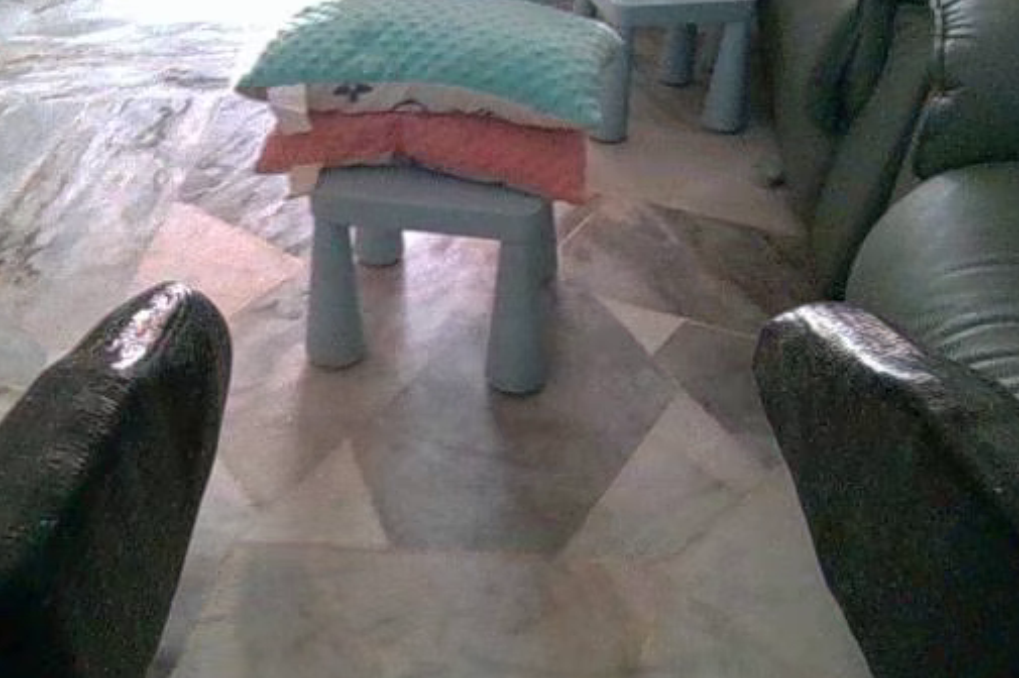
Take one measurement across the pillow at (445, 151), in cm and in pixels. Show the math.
Real span ≈ 40.6 cm
Opposite edges: (272, 134), (585, 165)
Span in the image = √((585 - 272)² + (165 - 134)²) = 315 px
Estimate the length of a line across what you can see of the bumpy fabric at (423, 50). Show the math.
Real span ≈ 42.6 cm
Opposite edges: (274, 36), (605, 69)
Span in the image = √((605 - 274)² + (69 - 36)²) = 333 px
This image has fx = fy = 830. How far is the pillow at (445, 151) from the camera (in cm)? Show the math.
Depth = focal length · real span / span in the image = 830 · 40.6 / 315 = 107.0 cm
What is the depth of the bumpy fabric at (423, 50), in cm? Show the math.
Depth = focal length · real span / span in the image = 830 · 42.6 / 333 = 106.2 cm
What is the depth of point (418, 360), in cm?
126.6
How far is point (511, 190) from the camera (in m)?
1.064
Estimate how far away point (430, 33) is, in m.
1.021
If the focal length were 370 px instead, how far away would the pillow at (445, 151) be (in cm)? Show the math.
Depth = focal length · real span / span in the image = 370 · 40.6 / 315 = 47.7 cm
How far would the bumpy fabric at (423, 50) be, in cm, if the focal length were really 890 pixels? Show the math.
Depth = focal length · real span / span in the image = 890 · 42.6 / 333 = 113.9 cm
